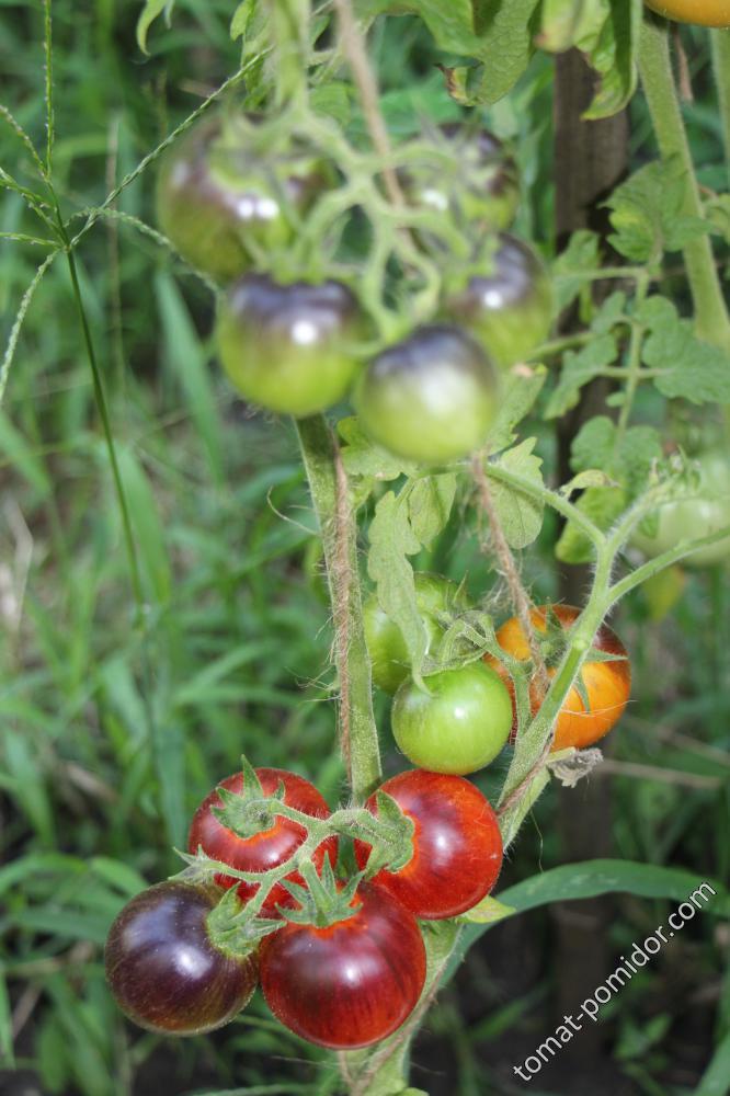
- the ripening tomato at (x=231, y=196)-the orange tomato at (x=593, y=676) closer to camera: the ripening tomato
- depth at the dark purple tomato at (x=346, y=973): 41 cm
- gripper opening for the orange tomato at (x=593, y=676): 4 cm
